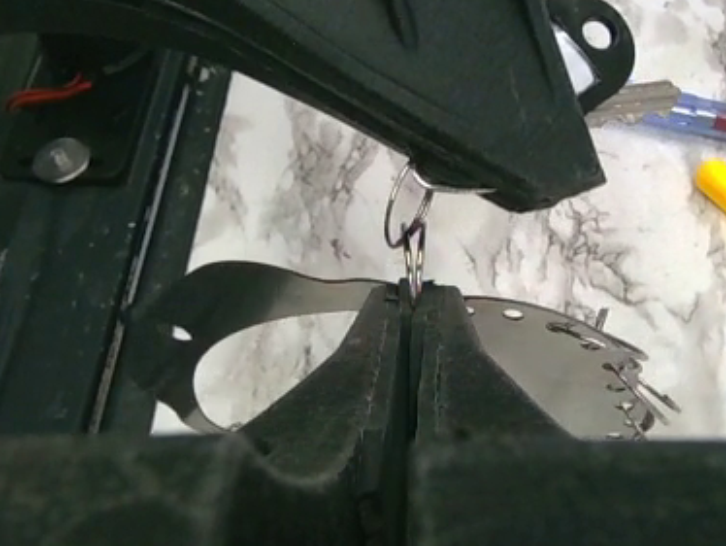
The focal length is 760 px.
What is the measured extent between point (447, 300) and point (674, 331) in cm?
26.5

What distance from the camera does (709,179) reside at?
0.384 meters

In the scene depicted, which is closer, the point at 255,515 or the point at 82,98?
the point at 255,515

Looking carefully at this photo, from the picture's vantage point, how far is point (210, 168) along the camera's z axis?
0.432 metres

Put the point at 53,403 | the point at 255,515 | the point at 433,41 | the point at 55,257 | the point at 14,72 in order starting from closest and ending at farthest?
the point at 255,515 → the point at 433,41 → the point at 53,403 → the point at 55,257 → the point at 14,72

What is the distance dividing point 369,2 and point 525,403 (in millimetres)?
70

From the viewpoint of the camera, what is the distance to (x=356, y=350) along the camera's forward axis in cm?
10.8

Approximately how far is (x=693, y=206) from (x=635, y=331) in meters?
0.083

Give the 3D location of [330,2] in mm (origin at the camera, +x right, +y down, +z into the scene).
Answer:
(-5, -43, 120)

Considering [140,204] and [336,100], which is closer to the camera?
[336,100]

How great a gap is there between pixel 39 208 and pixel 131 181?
48 mm

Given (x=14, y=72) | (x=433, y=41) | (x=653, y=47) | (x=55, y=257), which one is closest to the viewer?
(x=433, y=41)

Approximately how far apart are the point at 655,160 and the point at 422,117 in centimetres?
32.7

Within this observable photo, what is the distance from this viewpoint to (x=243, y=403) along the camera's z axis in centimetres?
36.4

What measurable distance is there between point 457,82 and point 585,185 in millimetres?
27

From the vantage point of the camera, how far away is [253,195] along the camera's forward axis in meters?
0.420

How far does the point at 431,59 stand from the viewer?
12.1cm

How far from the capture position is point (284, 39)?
11.7 cm

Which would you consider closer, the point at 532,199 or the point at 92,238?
the point at 532,199

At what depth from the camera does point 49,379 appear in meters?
0.380

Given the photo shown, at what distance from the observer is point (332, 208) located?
1.348ft

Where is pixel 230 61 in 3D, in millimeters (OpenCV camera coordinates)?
(-24, -39, 141)

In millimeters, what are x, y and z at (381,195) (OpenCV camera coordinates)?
(11, -42, 412)
